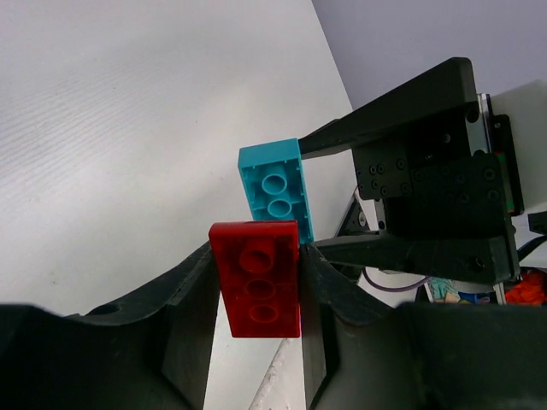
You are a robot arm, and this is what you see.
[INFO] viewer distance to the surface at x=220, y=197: 15 in
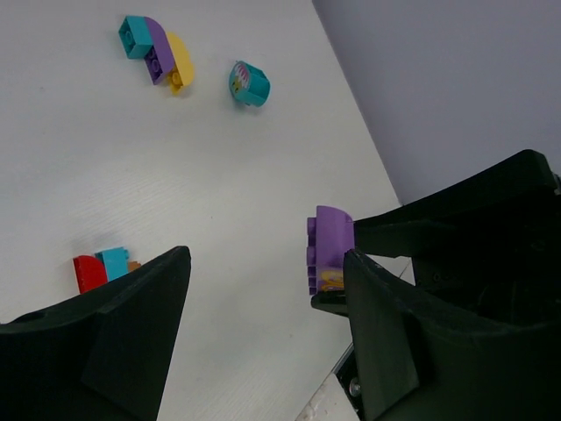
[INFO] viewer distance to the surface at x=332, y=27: 26 in
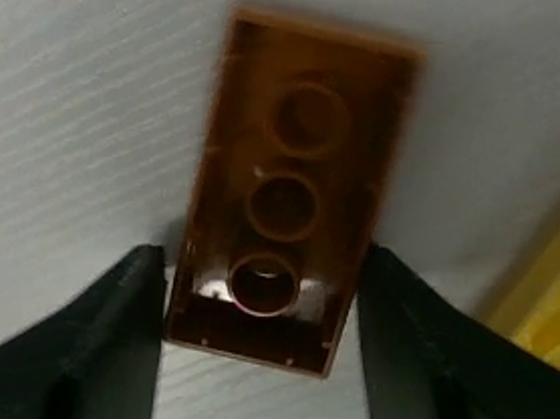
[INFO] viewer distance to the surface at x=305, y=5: 5 in
